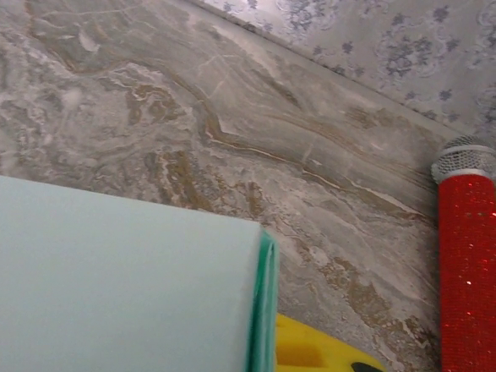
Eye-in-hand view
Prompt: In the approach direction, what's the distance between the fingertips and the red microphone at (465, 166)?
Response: Around 19.0 cm

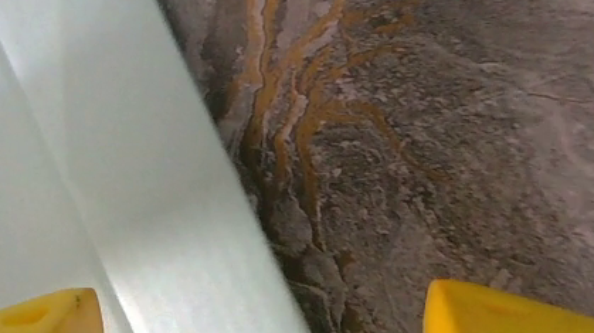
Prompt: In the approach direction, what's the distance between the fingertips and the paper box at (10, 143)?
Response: Around 3.9 cm

